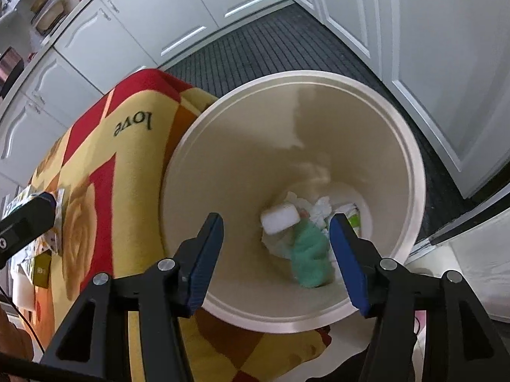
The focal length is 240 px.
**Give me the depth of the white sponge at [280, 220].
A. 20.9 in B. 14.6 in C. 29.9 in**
B. 14.6 in

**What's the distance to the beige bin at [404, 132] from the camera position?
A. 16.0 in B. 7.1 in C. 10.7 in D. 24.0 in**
B. 7.1 in

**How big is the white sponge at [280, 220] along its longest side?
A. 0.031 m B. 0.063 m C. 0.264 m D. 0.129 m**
B. 0.063 m

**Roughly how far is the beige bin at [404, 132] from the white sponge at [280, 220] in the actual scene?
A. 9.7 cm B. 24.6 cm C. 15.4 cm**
B. 24.6 cm

